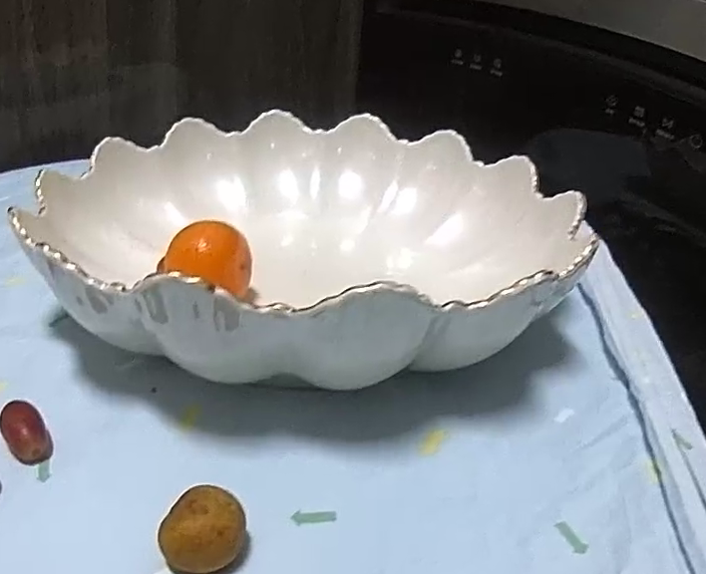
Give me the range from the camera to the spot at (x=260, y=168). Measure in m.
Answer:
Roughly 0.415 m from the viewpoint.
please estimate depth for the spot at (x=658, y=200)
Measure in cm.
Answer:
The spot at (x=658, y=200) sits about 46.1 cm away.
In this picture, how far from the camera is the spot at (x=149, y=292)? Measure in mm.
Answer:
I'd say 191 mm.
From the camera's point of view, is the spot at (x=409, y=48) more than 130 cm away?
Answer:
no
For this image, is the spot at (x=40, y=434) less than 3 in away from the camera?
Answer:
no
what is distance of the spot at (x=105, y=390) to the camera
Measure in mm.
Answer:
The spot at (x=105, y=390) sits about 243 mm away.
